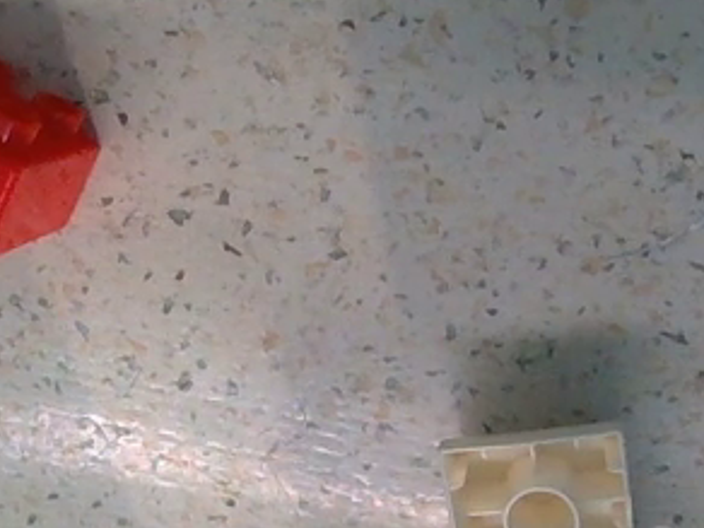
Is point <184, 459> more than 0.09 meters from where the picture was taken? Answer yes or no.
yes
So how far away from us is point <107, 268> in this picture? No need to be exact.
19 centimeters
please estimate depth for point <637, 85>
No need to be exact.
16 centimeters
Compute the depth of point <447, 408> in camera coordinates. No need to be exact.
18 centimeters
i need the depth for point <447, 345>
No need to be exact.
18 centimeters
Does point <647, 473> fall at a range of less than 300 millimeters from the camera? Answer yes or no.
yes
